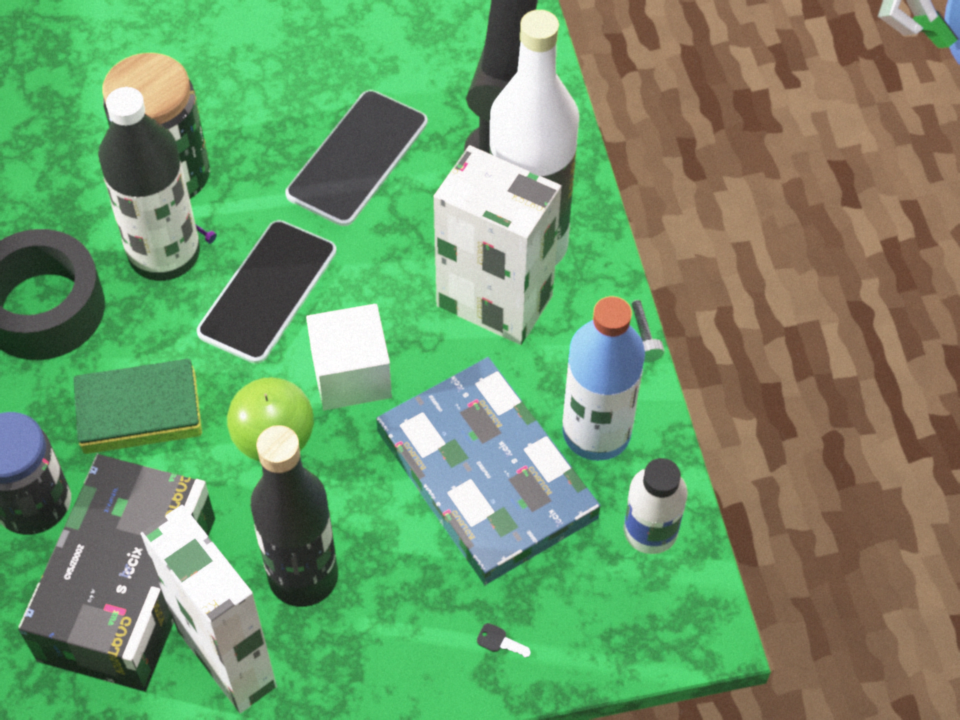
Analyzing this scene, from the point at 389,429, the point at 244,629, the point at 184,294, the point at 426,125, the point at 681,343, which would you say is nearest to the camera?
the point at 244,629

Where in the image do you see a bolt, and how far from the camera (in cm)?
[645,332], 157.0 cm

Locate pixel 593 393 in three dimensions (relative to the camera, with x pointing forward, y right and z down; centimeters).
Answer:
(142.2, 9.4, 2.8)

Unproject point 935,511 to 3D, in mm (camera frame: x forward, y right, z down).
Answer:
(2489, 658, 219)

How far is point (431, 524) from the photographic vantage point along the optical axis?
1486 mm

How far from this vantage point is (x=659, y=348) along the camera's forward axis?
1554 mm

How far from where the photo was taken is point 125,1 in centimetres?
179.7

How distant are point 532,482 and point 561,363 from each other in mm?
142

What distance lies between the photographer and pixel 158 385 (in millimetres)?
1526

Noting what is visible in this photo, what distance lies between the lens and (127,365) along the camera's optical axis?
1567 millimetres

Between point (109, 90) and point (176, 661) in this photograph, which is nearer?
point (176, 661)

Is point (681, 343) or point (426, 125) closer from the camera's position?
point (426, 125)

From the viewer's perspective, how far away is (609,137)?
284.2cm

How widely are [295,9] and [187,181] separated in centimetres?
26.6

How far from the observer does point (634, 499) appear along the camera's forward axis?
141.8 centimetres

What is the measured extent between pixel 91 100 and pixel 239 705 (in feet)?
2.19

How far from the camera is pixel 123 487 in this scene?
1.42 metres

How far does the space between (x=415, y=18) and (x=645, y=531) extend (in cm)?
64.1
